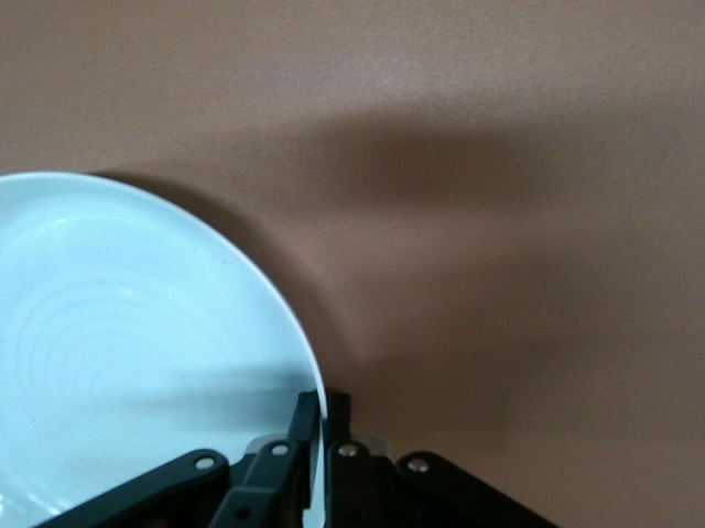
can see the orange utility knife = no
